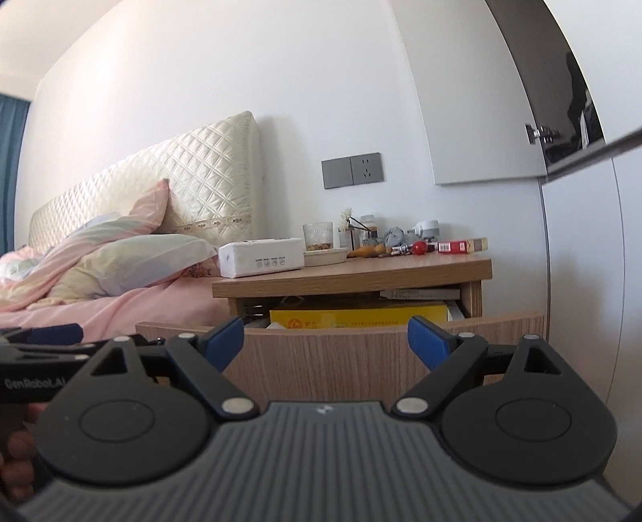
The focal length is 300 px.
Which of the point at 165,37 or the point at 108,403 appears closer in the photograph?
the point at 108,403

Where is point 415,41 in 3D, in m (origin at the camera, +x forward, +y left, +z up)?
(0.732, -0.275, 0.637)

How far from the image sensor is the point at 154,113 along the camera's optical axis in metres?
1.009

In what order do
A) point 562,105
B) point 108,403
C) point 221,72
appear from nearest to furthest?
point 108,403 < point 562,105 < point 221,72

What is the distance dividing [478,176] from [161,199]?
919 mm

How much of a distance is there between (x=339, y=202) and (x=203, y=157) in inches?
16.85

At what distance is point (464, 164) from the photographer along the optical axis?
0.727m

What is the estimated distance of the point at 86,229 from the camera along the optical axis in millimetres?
522

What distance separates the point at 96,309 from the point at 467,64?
106.1 centimetres

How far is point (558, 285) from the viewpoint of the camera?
62.7 centimetres

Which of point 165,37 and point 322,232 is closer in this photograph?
point 322,232

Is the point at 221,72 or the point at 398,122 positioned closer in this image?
the point at 398,122

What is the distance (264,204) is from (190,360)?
84.1 centimetres

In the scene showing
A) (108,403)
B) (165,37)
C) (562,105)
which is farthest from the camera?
(165,37)

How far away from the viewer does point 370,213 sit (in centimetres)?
82.2

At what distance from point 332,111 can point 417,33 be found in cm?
38.8

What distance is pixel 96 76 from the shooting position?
1153 mm

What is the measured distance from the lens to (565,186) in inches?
21.37

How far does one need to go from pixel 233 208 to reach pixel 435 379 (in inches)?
30.71

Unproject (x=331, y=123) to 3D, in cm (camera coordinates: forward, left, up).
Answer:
(83.9, -1.5, 37.3)

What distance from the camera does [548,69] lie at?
2.010ft

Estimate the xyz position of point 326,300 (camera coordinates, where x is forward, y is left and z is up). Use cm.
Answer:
(48.0, 0.0, -8.4)

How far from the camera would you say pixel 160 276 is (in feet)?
1.698
